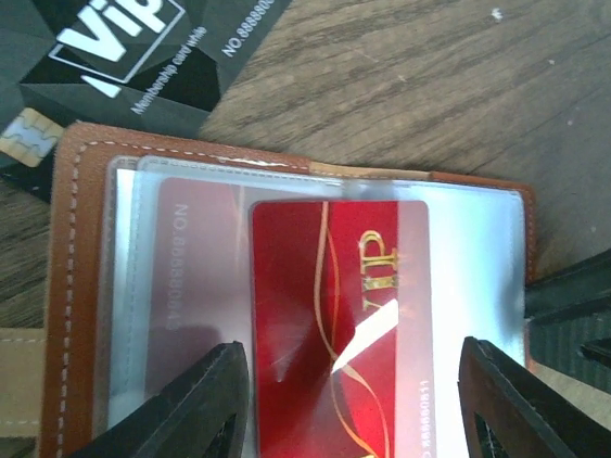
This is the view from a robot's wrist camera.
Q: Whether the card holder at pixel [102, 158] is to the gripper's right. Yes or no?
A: no
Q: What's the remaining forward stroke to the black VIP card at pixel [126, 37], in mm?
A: About 39 millimetres, forward only.
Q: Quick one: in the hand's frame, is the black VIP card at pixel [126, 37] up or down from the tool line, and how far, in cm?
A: It's 6.7 centimetres up in the gripper's frame.
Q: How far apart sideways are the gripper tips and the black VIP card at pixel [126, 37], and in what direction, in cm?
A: Looks like 5.5 centimetres to the left.
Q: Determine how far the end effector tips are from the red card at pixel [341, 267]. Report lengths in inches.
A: My estimate: 1.1 inches.
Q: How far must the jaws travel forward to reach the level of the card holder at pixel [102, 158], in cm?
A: Approximately 1.7 centimetres.
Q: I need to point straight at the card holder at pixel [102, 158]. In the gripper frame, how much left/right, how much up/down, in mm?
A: You'd move 55 millimetres to the left and 43 millimetres up.
